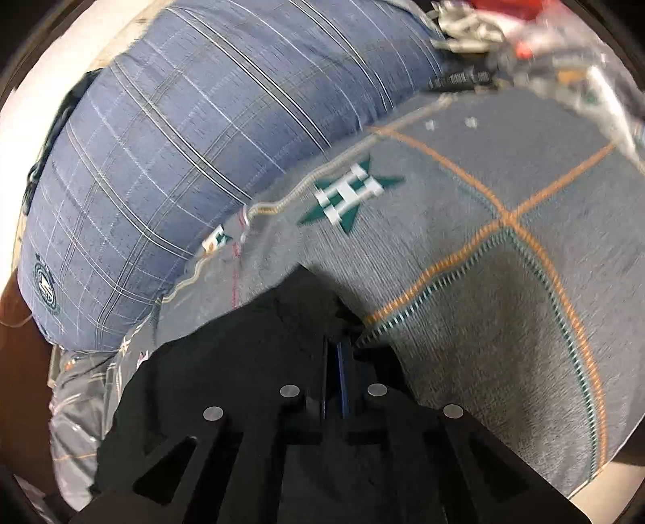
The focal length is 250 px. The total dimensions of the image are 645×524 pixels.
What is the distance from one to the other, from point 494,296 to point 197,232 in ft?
1.42

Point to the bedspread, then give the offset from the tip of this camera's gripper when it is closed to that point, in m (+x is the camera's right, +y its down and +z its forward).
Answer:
[483, 282], offset (0.093, -0.034, 0.000)

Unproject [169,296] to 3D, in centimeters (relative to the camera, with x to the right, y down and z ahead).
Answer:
(-27.0, 3.1, 35.7)

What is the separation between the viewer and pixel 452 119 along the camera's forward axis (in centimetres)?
21.1

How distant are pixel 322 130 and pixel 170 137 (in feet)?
0.82

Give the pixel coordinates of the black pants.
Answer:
(242,355)

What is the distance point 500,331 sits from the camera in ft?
0.37

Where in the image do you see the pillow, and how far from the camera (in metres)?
(182, 141), 0.299 metres

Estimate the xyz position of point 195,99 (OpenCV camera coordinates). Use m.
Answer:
(-0.208, -0.279, 0.271)

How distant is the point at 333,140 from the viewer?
0.37m

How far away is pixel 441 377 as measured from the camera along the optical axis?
119 mm

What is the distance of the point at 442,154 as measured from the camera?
191 mm

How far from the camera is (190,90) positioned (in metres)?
0.26

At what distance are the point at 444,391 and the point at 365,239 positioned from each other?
0.12 m

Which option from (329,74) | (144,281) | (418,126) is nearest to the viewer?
(418,126)

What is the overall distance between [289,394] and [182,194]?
0.39 meters

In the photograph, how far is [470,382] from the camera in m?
0.11

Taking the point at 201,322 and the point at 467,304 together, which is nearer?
the point at 467,304

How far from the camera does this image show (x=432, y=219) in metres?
0.17

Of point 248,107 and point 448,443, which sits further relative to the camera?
point 248,107
